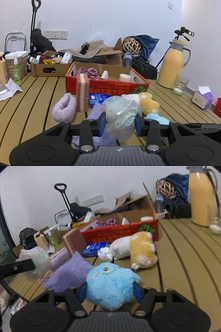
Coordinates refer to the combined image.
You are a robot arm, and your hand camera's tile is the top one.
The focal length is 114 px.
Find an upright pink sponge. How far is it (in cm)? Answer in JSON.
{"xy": [83, 91], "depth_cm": 29.0}
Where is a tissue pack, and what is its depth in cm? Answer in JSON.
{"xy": [202, 97], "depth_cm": 48.0}
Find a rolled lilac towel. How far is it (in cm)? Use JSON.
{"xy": [64, 108], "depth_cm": 23.7}
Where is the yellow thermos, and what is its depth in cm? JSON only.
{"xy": [173, 64], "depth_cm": 61.4}
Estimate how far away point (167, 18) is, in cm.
119.8
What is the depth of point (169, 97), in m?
0.55
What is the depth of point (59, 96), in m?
0.36
